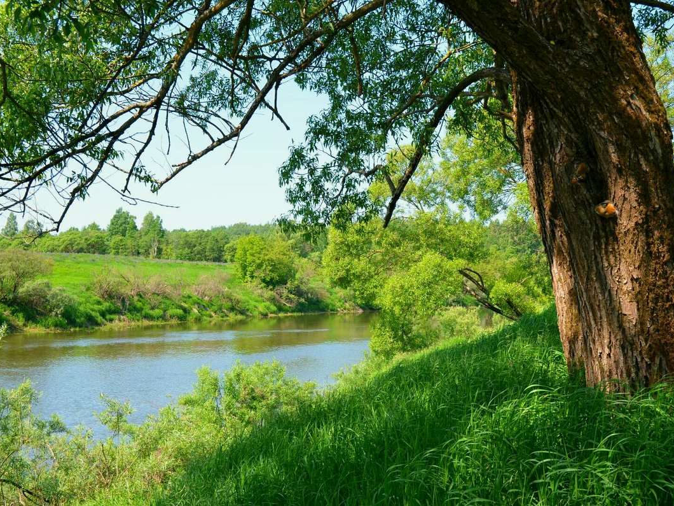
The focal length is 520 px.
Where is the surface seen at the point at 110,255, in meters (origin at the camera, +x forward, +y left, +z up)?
(49.74, 21.69, -0.25)

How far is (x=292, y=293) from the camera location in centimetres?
5095

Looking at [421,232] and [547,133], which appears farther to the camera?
[421,232]

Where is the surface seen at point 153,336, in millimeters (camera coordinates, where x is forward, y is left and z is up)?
(29916, 10561, -4802)

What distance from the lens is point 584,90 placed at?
8.44 ft

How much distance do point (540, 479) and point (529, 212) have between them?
13.7 metres

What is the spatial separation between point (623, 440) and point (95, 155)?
3985mm

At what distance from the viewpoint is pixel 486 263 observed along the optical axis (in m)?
18.1

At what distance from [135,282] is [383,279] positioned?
28.0 meters

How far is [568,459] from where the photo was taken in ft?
6.91

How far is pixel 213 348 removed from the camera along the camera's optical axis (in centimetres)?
2532

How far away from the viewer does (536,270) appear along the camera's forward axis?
53.1 feet

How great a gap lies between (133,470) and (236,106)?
5.63 metres

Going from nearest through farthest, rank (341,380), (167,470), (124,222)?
1. (167,470)
2. (341,380)
3. (124,222)

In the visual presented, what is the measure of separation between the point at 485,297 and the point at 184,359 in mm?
12768

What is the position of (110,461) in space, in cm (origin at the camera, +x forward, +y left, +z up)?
(815, 354, -326)

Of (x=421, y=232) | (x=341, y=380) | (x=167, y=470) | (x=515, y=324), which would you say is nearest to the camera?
(x=515, y=324)

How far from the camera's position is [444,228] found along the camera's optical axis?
54.1ft

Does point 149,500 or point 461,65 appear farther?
point 461,65

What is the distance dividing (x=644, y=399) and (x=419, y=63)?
566 cm

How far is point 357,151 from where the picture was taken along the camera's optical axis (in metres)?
6.78

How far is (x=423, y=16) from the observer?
721cm

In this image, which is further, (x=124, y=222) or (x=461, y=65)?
(x=124, y=222)
